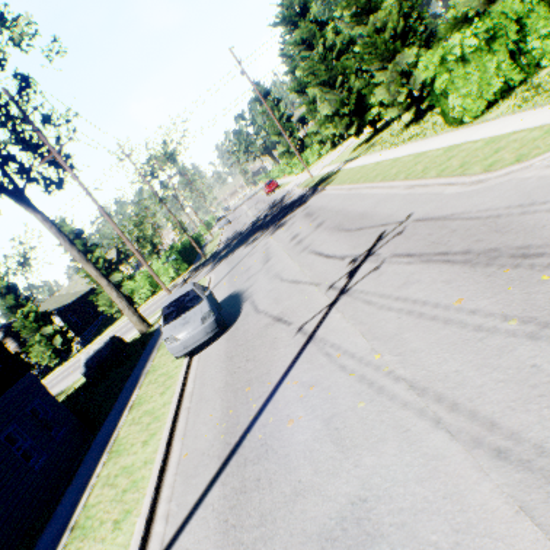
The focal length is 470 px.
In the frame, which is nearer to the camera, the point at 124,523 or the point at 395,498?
the point at 395,498

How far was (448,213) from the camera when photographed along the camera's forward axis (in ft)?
35.5

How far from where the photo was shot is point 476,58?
17.4 m

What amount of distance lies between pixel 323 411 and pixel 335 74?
34.2m

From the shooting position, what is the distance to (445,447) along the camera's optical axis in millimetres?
4460

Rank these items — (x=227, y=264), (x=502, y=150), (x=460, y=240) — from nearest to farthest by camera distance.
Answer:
(x=460, y=240) → (x=502, y=150) → (x=227, y=264)

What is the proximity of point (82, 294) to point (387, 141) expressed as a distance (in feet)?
128

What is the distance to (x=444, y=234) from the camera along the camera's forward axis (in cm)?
974

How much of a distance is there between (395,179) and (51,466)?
15.9m

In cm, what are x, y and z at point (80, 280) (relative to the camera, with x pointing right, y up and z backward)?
(-2558, -106, -6106)

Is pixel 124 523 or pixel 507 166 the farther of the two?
pixel 507 166

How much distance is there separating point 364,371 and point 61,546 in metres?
6.31

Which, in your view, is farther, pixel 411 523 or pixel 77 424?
pixel 77 424

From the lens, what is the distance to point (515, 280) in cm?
647

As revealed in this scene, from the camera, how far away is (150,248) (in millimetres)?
59194

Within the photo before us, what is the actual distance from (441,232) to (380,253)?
1.71 meters

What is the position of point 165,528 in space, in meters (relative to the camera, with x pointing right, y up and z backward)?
(-1.62, -3.75, -6.32)

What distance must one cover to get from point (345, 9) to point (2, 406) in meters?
25.5

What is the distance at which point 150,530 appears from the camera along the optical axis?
6.54m

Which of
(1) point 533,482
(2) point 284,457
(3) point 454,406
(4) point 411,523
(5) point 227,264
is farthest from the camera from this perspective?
(5) point 227,264

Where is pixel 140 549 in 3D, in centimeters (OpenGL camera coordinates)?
(-193, -393, -609)

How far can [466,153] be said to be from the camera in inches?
561

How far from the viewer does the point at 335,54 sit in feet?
119
